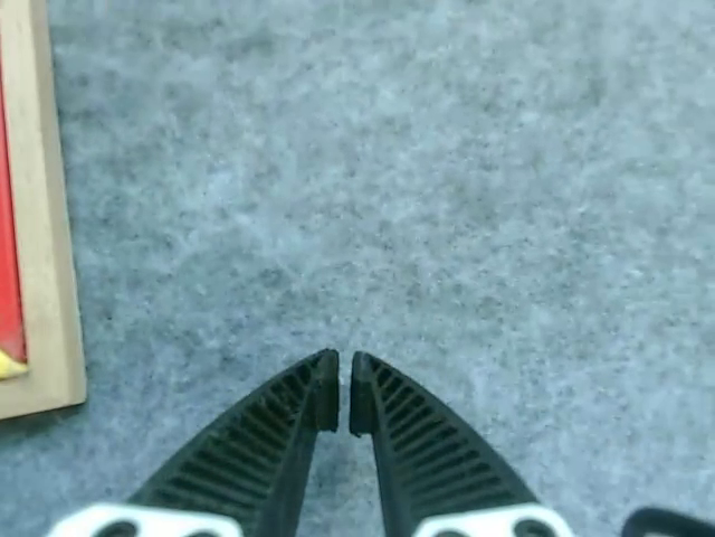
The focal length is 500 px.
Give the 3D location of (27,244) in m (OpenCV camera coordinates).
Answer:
(-0.088, -0.006, 0.129)

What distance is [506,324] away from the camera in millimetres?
135

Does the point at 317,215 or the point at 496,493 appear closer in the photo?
the point at 496,493

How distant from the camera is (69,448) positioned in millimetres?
130

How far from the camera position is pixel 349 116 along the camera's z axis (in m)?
0.142

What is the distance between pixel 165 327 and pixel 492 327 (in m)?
0.087

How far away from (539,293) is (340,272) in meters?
0.054

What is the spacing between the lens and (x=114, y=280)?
13.6 centimetres

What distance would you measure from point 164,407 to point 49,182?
66 millimetres

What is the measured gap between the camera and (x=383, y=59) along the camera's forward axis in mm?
145

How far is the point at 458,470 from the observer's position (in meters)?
0.087

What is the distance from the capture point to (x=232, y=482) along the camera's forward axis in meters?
0.083

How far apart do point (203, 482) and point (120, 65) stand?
0.121 meters

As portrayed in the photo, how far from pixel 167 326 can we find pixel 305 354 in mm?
37

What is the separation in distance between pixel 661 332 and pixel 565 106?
0.067 metres

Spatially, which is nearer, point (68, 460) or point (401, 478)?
point (401, 478)

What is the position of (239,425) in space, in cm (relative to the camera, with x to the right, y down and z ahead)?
(-2.5, 3.0, 9.5)

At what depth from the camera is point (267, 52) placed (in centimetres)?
14.5

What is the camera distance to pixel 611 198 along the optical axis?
0.456 ft

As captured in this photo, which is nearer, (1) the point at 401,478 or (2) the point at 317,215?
(1) the point at 401,478

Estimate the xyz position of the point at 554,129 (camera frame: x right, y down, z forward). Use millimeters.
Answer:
(51, -39, 142)
